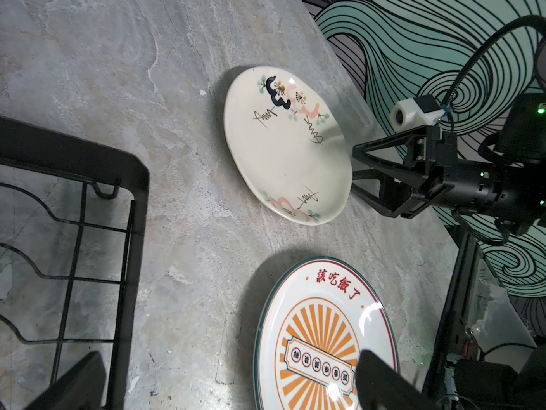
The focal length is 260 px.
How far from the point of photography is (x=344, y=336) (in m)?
0.312

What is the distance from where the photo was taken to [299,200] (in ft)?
1.095

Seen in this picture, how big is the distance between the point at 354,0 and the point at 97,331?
23.90 inches

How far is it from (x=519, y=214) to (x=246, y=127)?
31.5 centimetres

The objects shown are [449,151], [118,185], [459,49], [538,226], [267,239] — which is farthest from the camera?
[538,226]

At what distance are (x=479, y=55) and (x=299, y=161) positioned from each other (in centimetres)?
25.0

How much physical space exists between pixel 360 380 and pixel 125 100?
26.6cm

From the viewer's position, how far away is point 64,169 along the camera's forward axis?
161 millimetres

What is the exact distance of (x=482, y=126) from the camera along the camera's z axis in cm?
52.7

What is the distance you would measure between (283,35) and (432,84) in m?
0.288

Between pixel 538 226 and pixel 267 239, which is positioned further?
pixel 538 226

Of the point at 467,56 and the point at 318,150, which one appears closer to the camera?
the point at 318,150

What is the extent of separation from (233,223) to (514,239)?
23.54 inches

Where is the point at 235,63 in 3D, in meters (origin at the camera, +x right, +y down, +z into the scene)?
(-0.051, -0.171, 0.338)

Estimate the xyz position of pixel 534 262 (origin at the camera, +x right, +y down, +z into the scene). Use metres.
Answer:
(0.498, 0.105, 0.596)

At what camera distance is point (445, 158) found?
31.8cm

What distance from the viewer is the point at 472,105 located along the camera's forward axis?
519mm

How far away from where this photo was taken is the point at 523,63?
465 millimetres

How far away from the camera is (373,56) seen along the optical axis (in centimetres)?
53.9

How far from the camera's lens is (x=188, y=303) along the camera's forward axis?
0.218 meters

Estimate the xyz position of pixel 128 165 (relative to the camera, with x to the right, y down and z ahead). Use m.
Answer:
(-0.097, -0.024, 0.161)

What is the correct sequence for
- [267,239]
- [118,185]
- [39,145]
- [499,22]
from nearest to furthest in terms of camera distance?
[39,145]
[118,185]
[267,239]
[499,22]

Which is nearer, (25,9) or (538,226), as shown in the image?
(25,9)
